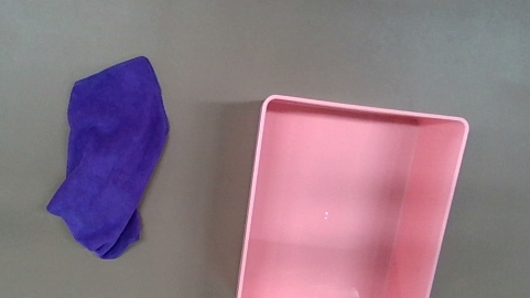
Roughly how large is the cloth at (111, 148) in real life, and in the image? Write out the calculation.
Actual span ≈ 26.3 cm
Opposite edges: (91, 249), (130, 59)
Apparent span = sqrt((130 - 91)^2 + (249 - 59)^2) = 194 px
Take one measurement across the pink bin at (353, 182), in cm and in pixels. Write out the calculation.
Actual span ≈ 24.8 cm
Opposite edges: (247, 220), (440, 245)
Apparent span = sqrt((440 - 247)^2 + (245 - 220)^2) = 195 px
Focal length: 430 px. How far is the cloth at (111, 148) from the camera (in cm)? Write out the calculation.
Distance = focal length * actual span / apparent span = 430 * 26.3 / 194 = 58.3 cm
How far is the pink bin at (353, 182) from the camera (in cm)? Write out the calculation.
Distance = focal length * actual span / apparent span = 430 * 24.8 / 195 = 54.7 cm
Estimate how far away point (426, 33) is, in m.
0.563
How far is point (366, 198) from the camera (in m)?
0.603
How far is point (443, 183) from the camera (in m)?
0.519
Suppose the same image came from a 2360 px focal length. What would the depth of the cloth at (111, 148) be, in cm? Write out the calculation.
Distance = focal length * actual span / apparent span = 2360 * 26.3 / 194 = 319.9 cm
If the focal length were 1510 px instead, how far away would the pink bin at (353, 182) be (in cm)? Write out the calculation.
Distance = focal length * actual span / apparent span = 1510 * 24.8 / 195 = 192.0 cm
